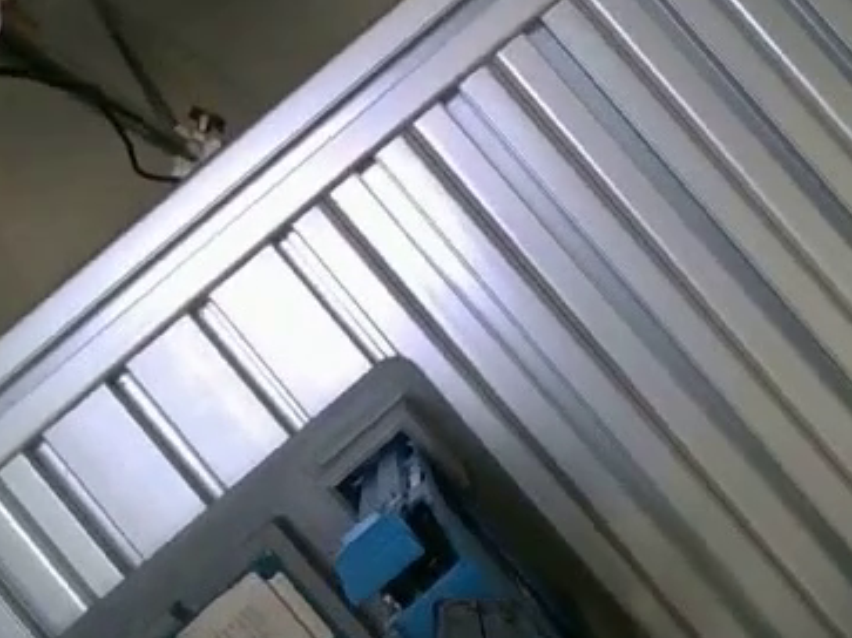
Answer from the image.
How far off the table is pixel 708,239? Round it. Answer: 0 in
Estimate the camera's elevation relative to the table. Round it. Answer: 13 in
